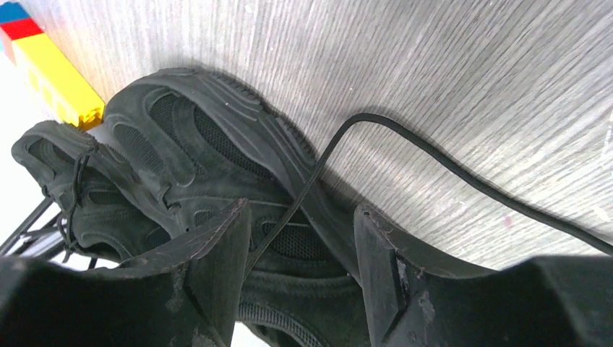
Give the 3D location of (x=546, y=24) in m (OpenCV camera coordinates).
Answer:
(0.082, -0.051, 0.106)

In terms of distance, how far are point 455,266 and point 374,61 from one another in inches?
4.21

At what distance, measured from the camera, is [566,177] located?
0.13 m

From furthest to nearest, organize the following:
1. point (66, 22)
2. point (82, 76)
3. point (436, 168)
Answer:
point (82, 76) → point (66, 22) → point (436, 168)

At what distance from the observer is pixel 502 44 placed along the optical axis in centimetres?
11.6

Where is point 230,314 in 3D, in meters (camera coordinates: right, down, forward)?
(-0.029, 0.052, 0.115)

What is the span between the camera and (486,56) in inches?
4.79

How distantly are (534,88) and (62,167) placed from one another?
0.42m

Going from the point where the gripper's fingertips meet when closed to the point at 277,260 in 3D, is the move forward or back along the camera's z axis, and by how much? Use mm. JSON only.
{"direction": "forward", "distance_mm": 21}

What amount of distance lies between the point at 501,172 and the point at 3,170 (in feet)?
2.66

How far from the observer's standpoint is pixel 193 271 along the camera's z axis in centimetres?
7.7

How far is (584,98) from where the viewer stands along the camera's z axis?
11.2cm

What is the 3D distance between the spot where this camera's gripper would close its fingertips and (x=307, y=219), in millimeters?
35

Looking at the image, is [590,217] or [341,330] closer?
[590,217]

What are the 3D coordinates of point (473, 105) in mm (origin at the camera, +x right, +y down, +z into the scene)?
(72, -30, 135)

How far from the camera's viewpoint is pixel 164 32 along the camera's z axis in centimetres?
22.6

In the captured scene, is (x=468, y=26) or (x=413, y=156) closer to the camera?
(x=468, y=26)

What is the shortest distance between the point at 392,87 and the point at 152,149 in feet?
0.49

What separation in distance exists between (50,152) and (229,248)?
14.17 inches

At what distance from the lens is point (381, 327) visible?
99 millimetres

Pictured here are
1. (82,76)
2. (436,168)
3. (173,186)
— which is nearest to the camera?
(436,168)

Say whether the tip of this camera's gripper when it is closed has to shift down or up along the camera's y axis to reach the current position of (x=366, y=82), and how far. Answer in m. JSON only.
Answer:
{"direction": "up", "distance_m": 0.064}

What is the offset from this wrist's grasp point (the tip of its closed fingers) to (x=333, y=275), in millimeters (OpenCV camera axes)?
(17, 39, 24)

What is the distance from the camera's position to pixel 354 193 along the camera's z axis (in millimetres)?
209

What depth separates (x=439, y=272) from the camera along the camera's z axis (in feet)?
0.22

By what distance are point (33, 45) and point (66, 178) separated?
150 mm

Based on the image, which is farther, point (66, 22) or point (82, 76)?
point (82, 76)
